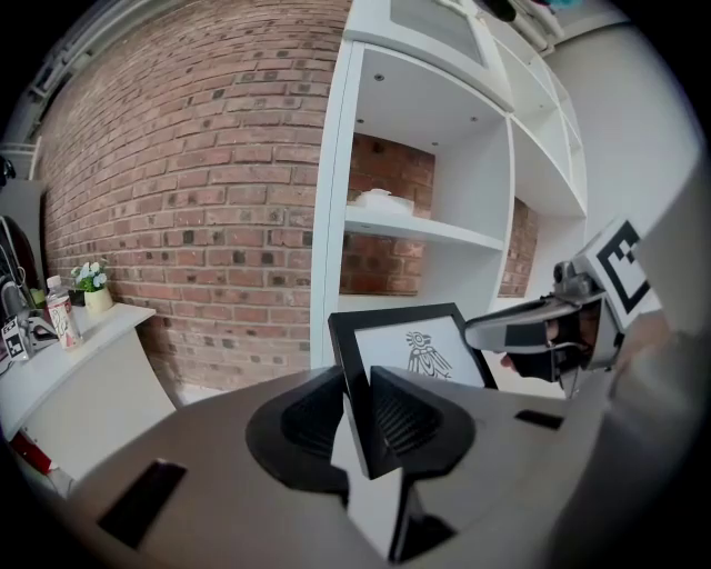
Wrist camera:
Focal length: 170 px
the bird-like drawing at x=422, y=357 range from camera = 5.0 inches.
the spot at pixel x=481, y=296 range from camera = 10.2 inches.
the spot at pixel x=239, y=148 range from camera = 13.3 inches.
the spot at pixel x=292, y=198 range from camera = 16.3 inches.
